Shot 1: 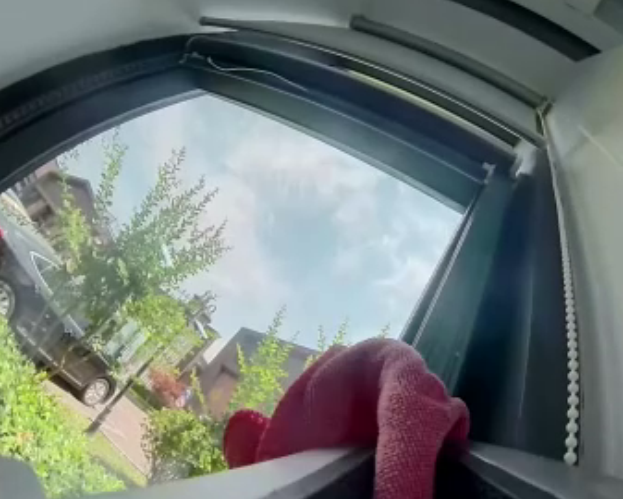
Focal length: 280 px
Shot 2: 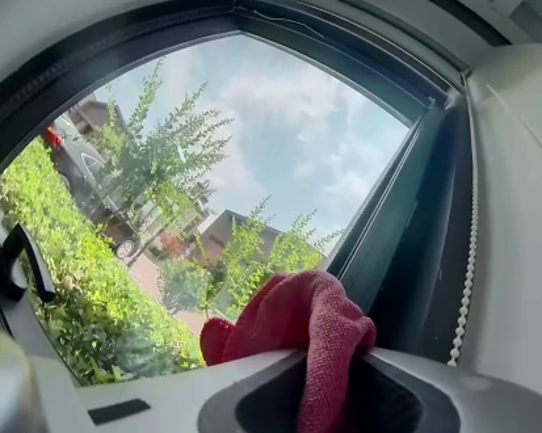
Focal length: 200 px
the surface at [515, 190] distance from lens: 8.0 centimetres
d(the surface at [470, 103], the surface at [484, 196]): 38.3 centimetres
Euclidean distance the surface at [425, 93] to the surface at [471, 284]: 47.4 centimetres
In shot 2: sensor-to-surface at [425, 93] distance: 33.6 centimetres
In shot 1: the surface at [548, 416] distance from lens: 6.8 centimetres
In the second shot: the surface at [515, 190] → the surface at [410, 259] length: 10.8 centimetres
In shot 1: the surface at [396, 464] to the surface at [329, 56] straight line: 55.4 centimetres
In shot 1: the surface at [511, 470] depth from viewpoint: 4.8 centimetres
